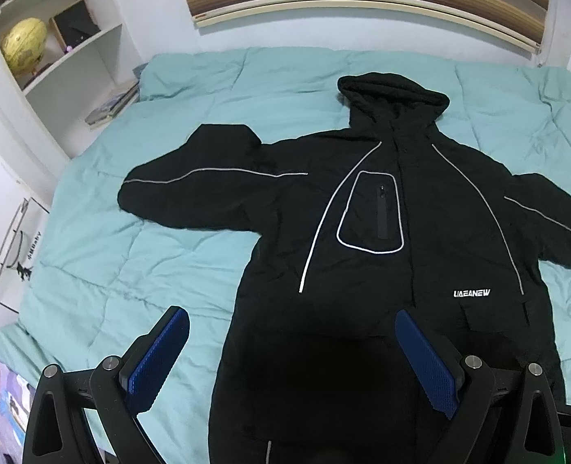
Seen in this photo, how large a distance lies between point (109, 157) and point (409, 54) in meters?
1.049

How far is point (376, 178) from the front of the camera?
44.4cm

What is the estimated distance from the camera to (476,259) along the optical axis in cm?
33.1

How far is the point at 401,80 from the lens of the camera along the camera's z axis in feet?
1.767

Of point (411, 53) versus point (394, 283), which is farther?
point (411, 53)

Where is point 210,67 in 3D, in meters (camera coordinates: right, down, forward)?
(-0.284, -0.611, 0.759)

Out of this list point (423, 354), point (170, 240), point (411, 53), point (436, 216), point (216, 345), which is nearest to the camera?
point (423, 354)

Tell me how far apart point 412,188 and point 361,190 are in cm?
10.1

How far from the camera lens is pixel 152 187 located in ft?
1.588

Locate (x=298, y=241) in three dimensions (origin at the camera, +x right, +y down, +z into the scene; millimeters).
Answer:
(20, 14, 382)

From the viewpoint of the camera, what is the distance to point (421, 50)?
2.180 feet

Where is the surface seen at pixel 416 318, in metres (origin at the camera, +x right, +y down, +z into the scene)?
(0.054, 0.036, 0.090)

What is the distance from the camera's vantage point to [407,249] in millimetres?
364

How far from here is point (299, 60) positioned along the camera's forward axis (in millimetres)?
703

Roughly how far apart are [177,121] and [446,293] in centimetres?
79.5

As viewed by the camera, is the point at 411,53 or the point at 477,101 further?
the point at 411,53

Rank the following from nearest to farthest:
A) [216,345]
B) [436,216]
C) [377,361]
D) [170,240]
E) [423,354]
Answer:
[423,354]
[377,361]
[216,345]
[436,216]
[170,240]

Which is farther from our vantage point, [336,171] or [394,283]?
[336,171]

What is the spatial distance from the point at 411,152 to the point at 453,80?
0.426 metres

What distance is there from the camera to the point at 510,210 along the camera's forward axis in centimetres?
34.8

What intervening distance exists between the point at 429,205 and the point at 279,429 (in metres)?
0.420

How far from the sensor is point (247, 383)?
0.261 meters

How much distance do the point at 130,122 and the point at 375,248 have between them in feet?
2.805
